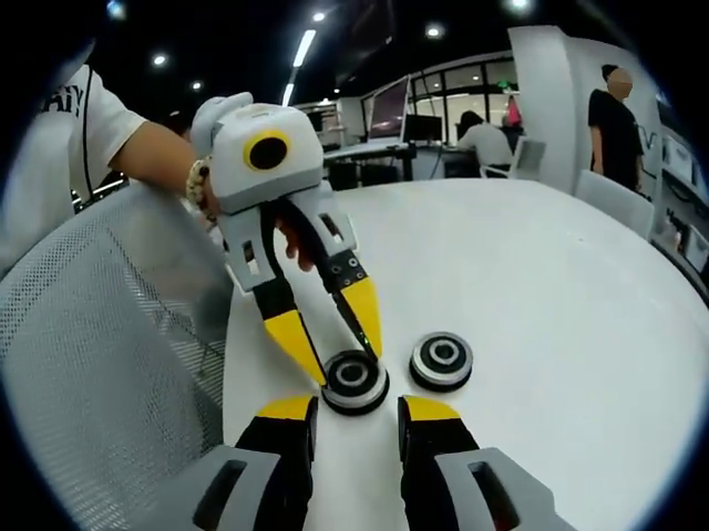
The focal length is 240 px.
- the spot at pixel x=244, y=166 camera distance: 0.11 meters
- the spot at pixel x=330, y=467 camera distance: 0.10 meters
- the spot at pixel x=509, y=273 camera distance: 0.24 meters
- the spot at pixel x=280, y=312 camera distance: 0.13 meters
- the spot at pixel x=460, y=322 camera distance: 0.19 meters
